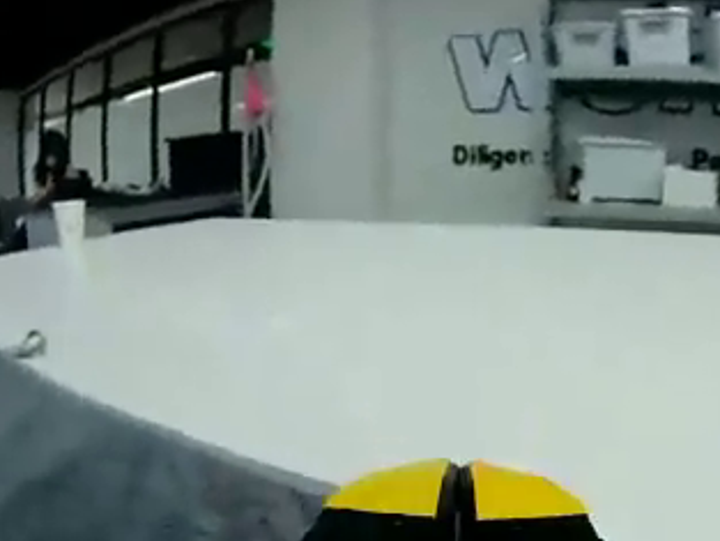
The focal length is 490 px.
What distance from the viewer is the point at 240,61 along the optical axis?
3.896m

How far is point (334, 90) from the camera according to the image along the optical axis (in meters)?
2.713

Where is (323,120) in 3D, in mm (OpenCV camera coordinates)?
(-233, -873, 2779)

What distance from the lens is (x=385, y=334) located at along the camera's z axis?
0.331 meters

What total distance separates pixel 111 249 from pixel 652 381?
0.802 meters

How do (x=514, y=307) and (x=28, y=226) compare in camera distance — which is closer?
(x=514, y=307)

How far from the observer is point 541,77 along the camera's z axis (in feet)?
5.836

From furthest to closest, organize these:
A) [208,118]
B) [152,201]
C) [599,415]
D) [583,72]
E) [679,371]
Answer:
1. [208,118]
2. [152,201]
3. [583,72]
4. [679,371]
5. [599,415]

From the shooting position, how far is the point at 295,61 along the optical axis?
280.3 centimetres

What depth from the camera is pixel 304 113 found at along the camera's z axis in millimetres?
2829

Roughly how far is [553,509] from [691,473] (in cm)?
10.8

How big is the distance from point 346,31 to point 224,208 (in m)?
1.290

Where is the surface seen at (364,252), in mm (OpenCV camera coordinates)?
(6, -25, 665)

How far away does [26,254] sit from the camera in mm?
739

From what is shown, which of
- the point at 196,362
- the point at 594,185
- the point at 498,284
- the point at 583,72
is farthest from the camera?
the point at 594,185

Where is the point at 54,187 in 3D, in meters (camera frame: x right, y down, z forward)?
(-2.155, -0.520, 2.870)

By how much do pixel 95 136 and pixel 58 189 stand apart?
2704 millimetres

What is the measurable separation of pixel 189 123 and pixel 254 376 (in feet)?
14.928

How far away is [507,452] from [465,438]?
2.0 centimetres

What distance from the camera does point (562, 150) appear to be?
2.348 m

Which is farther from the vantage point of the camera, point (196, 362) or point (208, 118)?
point (208, 118)

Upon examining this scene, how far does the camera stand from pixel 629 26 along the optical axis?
1531mm

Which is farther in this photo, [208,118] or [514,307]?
[208,118]
